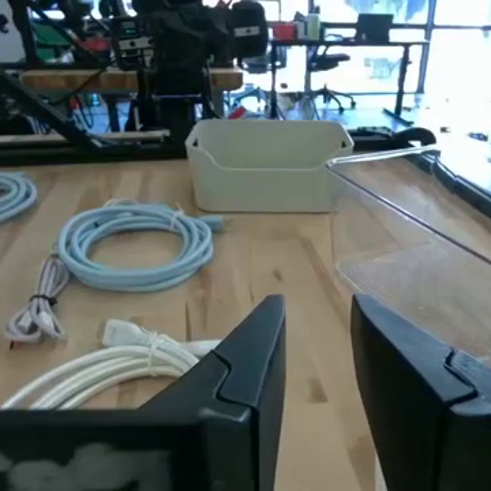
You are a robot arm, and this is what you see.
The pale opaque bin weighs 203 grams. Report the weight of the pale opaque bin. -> The pale opaque bin weighs 203 grams.
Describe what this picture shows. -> A dark two-fingered gripper is held over a wooden table with coiled blue and white cables, a pale bin and a clear container, with desks, chairs and bright windows in the background.
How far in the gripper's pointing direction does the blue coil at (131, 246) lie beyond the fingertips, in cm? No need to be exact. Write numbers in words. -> thirty-three centimetres
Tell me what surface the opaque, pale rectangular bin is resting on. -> The pale bin is resting on a wooden tabletop.
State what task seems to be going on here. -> A gripper seems to be set up to pick up or sort bundled cables on a table, possibly into bins.
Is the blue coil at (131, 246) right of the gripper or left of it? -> left
